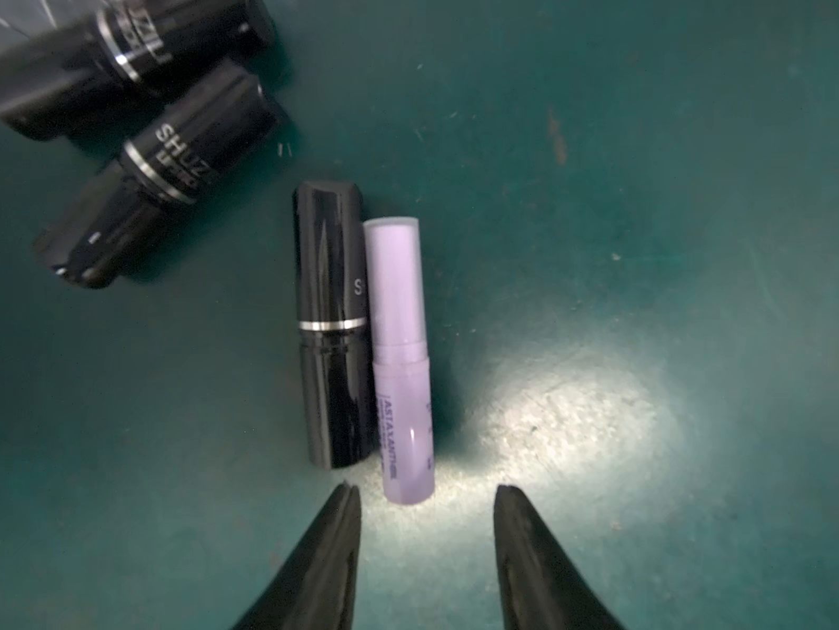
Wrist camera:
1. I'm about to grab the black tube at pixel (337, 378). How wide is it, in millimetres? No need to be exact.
Close to 19 millimetres.
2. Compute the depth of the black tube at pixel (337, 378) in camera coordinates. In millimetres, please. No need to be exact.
Roughly 103 millimetres.
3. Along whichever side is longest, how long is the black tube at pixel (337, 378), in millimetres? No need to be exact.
Approximately 78 millimetres.
